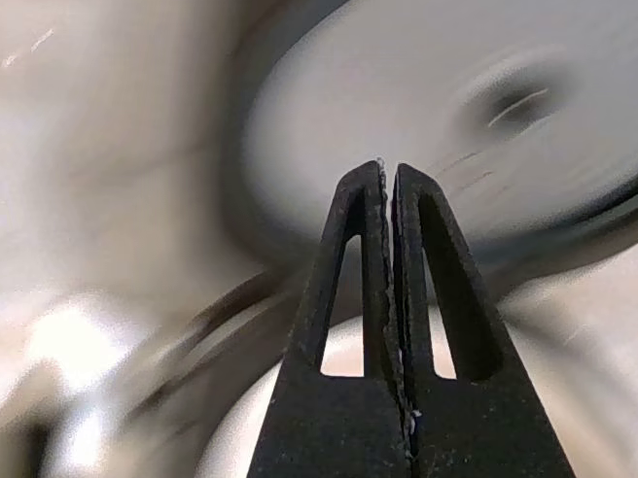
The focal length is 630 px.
The straight-line distance between the lid at column 521, row 51 and the spot at pixel column 270, row 79 is 9.8 cm.
Looking at the lid at column 521, row 51 and the spot at pixel column 629, row 303, what sits nearer the lens is the lid at column 521, row 51.
The spot at pixel column 549, row 10 and the spot at pixel column 67, row 240 sit about 37.0 cm from each other.
The image puts the spot at pixel column 549, row 10 at a depth of 22.8 cm.
Measured point to point, the spot at pixel column 443, row 123 and the spot at pixel column 629, row 303 are 65.9 cm apart.
